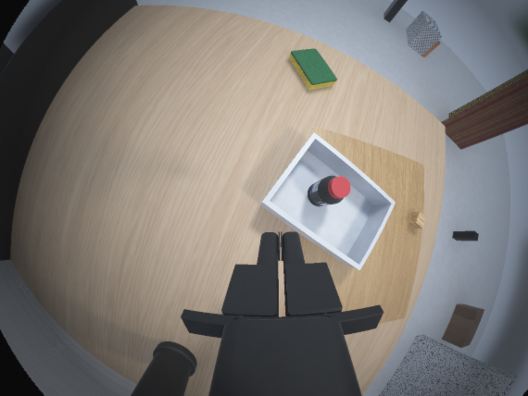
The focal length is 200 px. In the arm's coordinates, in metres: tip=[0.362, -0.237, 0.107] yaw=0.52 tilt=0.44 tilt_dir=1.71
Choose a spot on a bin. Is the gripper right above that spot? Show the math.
Bin: at (335, 221)
Going straight down, the gripper lands at: (262, 227)
Gap right in the image ~ 0.132 m
Gap up in the image ~ 0.005 m
Image right, in the arm's axes = (cos(yaw), sin(yaw)) = (cos(0.52), sin(0.52)) = (0.868, 0.497)
Image up, in the arm's axes = (-sin(yaw), cos(yaw)) = (-0.497, 0.868)
Move = gap right * image right + gap up * image up = 0.132 * (0.868, 0.497) + 0.005 * (-0.497, 0.868) = (0.112, 0.070) m
Goal = tip + move = (0.362, -0.237) + (0.112, 0.070) = (0.474, -0.167) m
Distance to move = sqrt(0.112**2 + 0.070**2) = 0.132 m
Lined up (within 0.02 m)? 0.132 >= 0.02, so no
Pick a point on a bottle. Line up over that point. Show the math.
Bottle: at (329, 191)
Going straight down, the gripper lands at: (262, 227)
Gap right in the image ~ 0.086 m
Gap up in the image ~ 0.050 m
Image right, in the arm's axes = (cos(yaw), sin(yaw)) = (cos(0.52), sin(0.52)) = (0.868, 0.497)
Image up, in the arm's axes = (-sin(yaw), cos(yaw)) = (-0.497, 0.868)
Move = gap right * image right + gap up * image up = 0.086 * (0.868, 0.497) + 0.050 * (-0.497, 0.868) = (0.050, 0.086) m
Goal = tip + move = (0.362, -0.237) + (0.050, 0.086) = (0.412, -0.151) m
Distance to move = sqrt(0.050**2 + 0.086**2) = 0.099 m
Lined up to begin with (within 0.02 m)? 0.099 >= 0.02, so no
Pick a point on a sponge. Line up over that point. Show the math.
Sponge: at (312, 68)
Going straight down, the gripper lands at: (262, 227)
Gap right in the image ~ 0.100 m
Gap up in the image ~ 0.320 m
Image right, in the arm's axes = (cos(yaw), sin(yaw)) = (cos(0.52), sin(0.52)) = (0.868, 0.497)
Image up, in the arm's axes = (-sin(yaw), cos(yaw)) = (-0.497, 0.868)
Move = gap right * image right + gap up * image up = 0.100 * (0.868, 0.497) + 0.320 * (-0.497, 0.868) = (-0.072, 0.327) m
Goal = tip + move = (0.362, -0.237) + (-0.072, 0.327) = (0.290, 0.090) m
Distance to move = sqrt((-0.072)**2 + 0.327**2) = 0.335 m
Lined up to begin with (within 0.02 m)? 0.335 >= 0.02, so no
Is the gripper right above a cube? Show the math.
Cube: at (417, 219)
Going straight down, the gripper lands at: (262, 227)
Gap right in the image ~ 0.326 m
Gap up in the image ~ -0.004 m
Image right, in the arm's axes = (cos(yaw), sin(yaw)) = (cos(0.52), sin(0.52)) = (0.868, 0.497)
Image up, in the arm's axes = (-sin(yaw), cos(yaw)) = (-0.497, 0.868)
Move = gap right * image right + gap up * image up = 0.326 * (0.868, 0.497) + (-0.004) * (-0.497, 0.868) = (0.285, 0.159) m
Goal = tip + move = (0.362, -0.237) + (0.285, 0.159) = (0.647, -0.078) m
Distance to move = sqrt(0.285**2 + 0.159**2) = 0.326 m
Lined up (within 0.02 m)? 0.326 >= 0.02, so no
